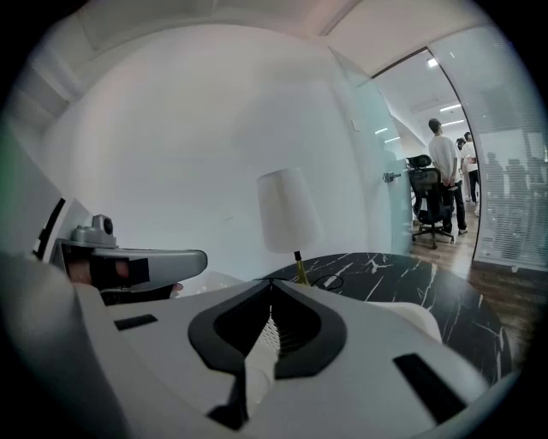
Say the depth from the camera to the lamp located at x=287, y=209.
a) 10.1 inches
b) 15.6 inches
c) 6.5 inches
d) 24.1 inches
a
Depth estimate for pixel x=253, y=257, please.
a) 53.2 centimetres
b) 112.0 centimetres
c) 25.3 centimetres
a
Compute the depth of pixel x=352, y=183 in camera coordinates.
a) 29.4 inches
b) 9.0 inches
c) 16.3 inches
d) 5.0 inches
a
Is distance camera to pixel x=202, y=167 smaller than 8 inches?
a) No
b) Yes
a
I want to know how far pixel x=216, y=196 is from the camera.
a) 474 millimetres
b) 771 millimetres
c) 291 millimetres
a
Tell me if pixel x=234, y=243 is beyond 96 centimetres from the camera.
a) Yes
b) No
b
